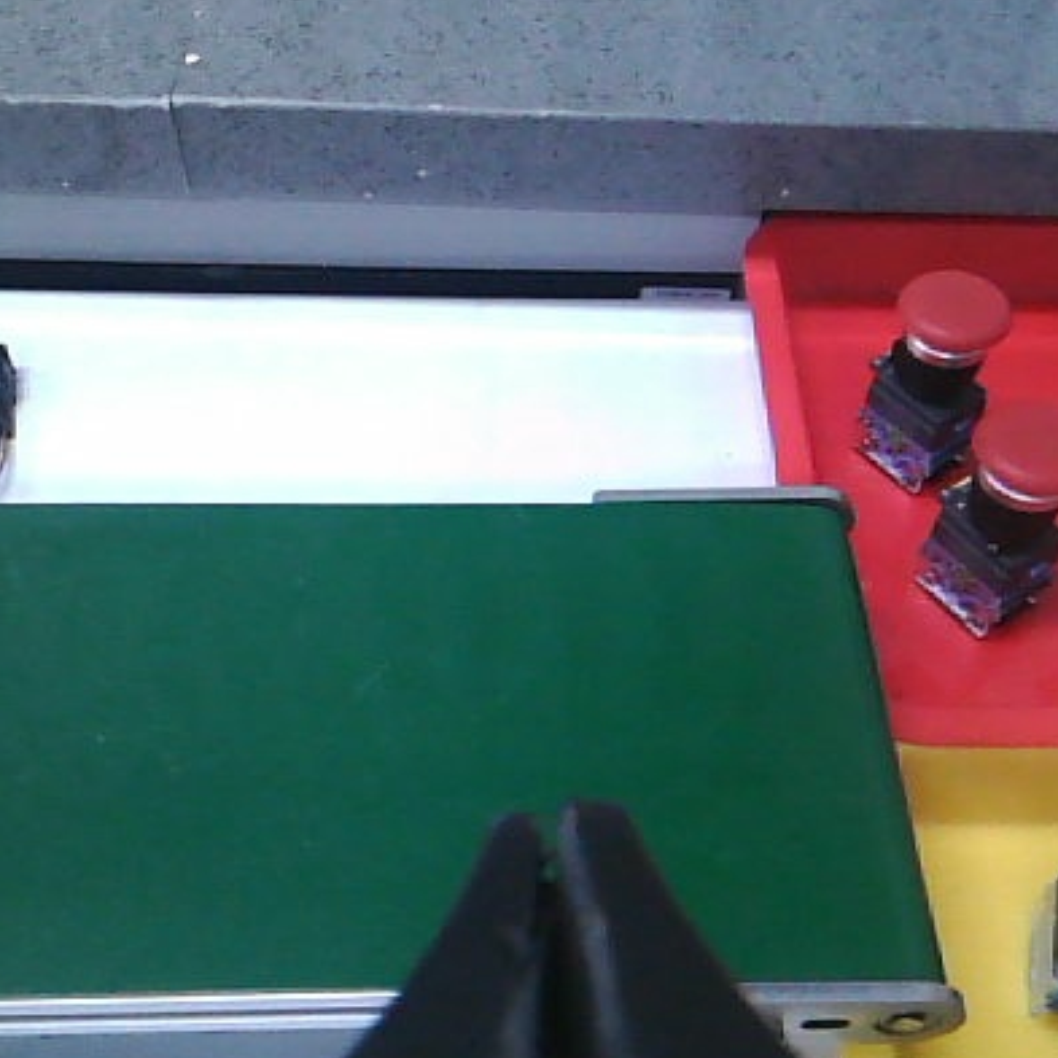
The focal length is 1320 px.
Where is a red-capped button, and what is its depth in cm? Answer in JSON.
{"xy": [954, 313], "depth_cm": 44.3}
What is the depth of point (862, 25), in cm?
52.5
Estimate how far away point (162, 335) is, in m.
0.542
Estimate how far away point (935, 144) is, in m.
0.488
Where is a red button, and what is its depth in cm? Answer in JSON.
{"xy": [1037, 453], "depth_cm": 40.2}
